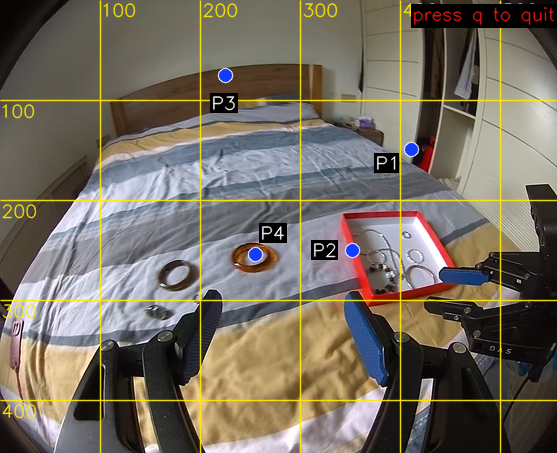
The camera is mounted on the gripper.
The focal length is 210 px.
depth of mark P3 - 131 cm
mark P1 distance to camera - 139 cm
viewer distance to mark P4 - 42 cm
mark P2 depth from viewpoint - 39 cm
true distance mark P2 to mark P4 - 19 cm
